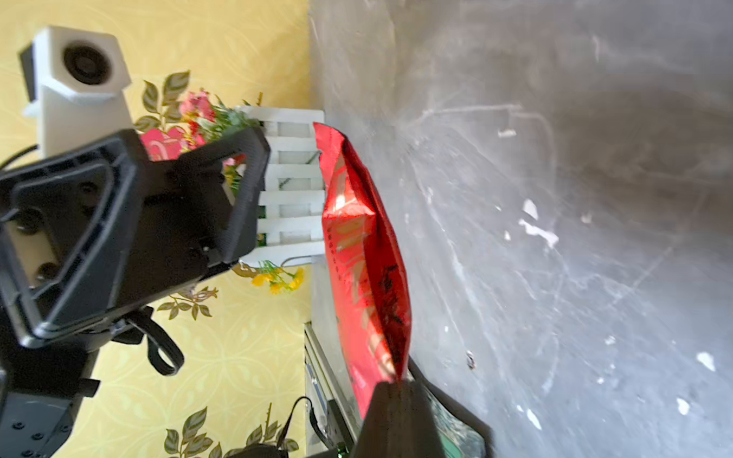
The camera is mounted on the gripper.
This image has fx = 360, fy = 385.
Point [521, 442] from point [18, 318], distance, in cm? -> around 23.7 cm
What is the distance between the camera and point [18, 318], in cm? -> around 17.0 cm
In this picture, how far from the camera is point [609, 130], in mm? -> around 132 mm
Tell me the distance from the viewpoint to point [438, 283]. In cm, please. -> around 25.7 cm
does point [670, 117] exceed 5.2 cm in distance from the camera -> yep
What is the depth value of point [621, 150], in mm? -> around 128 mm
